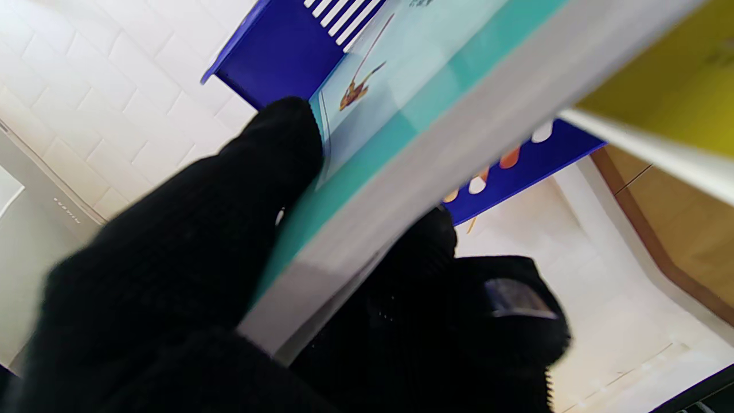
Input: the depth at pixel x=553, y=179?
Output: About 53.0 cm
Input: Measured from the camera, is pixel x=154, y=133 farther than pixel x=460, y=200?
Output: Yes
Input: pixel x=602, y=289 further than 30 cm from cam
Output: Yes
